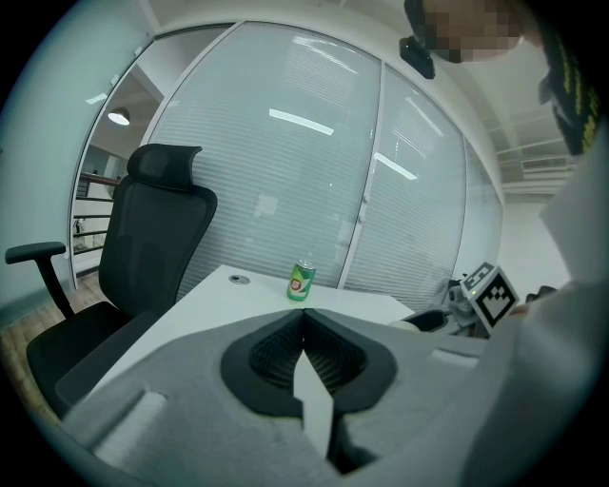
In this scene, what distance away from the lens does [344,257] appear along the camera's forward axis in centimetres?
64.5

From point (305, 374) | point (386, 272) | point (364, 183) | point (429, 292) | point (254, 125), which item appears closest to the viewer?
point (305, 374)

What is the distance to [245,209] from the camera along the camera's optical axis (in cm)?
54.1

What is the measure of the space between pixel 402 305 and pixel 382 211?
1.519ft

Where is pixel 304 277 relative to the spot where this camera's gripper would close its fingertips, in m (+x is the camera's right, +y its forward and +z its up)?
(-0.007, 0.278, -0.044)

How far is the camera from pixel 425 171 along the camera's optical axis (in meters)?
0.69

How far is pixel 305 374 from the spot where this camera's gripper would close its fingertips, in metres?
0.16

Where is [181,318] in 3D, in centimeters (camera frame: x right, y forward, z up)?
(-21.7, 18.9, -13.5)

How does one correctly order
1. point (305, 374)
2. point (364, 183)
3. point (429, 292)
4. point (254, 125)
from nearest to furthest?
point (305, 374) → point (254, 125) → point (364, 183) → point (429, 292)

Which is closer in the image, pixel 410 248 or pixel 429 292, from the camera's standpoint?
pixel 410 248

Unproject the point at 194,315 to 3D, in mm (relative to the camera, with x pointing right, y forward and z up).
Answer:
(-204, 211, -137)

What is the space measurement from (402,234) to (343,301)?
52.0 centimetres

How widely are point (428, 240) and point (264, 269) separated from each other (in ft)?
3.27

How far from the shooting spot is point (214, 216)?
519 mm

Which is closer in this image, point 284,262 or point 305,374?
point 305,374

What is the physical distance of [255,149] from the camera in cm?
51.2

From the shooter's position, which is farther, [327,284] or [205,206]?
[327,284]

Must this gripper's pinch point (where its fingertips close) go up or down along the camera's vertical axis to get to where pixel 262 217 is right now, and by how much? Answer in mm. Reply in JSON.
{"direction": "up", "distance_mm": 152}

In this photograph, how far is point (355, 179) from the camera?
2.000 ft

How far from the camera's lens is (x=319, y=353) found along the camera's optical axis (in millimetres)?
79

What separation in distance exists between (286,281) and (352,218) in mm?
396

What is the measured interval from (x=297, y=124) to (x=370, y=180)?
42.0 centimetres

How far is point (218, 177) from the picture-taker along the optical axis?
1.641 feet

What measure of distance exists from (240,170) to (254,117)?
0.844ft

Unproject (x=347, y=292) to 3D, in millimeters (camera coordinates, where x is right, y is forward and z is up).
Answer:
(185, 582, -217)

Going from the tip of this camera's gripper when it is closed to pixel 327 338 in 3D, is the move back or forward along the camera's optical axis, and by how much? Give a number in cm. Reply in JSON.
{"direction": "back", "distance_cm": 3.7}

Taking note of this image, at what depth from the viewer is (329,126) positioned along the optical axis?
21.78 inches
